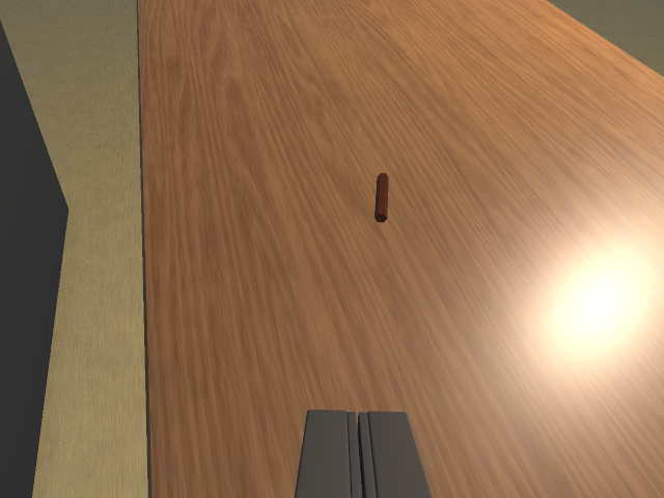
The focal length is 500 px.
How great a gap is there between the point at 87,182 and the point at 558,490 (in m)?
1.727

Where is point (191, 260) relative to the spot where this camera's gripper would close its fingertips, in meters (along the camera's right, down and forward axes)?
(-0.095, -0.039, 0.189)

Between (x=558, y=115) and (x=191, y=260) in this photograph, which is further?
(x=558, y=115)

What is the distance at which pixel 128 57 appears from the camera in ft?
7.564

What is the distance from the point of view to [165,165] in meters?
0.380

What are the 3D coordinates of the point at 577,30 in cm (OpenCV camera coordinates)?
(33.9, -30.1, 68.4)

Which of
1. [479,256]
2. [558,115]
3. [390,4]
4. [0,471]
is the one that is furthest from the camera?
[0,471]

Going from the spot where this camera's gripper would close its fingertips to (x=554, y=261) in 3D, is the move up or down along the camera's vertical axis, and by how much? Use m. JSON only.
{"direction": "up", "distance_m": 0.037}

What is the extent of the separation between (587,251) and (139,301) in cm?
120.7

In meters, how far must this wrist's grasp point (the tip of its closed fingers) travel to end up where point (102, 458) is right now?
1.106

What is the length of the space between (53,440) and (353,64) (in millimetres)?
1006

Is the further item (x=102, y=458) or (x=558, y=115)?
(x=102, y=458)

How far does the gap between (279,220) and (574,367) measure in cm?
20.7

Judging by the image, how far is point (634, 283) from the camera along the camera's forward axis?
339 millimetres

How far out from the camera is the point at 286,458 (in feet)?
0.763

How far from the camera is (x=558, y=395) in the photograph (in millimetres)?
271

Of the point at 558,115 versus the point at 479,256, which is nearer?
the point at 479,256

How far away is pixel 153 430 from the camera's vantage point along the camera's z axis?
0.773 ft

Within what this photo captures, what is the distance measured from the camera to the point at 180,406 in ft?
0.805

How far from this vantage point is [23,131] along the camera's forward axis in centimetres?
121.0

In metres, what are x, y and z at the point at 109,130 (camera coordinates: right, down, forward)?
(-0.844, -0.450, 1.878)

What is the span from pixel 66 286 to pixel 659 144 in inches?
53.60

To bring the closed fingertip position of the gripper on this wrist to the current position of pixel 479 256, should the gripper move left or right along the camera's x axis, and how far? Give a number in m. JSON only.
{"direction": "right", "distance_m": 0.096}

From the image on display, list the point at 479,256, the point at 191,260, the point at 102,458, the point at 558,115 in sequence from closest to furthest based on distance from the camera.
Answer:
the point at 191,260
the point at 479,256
the point at 558,115
the point at 102,458

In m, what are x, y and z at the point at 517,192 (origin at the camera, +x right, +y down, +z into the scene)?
(0.150, -0.046, 0.401)

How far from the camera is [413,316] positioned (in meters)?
0.300
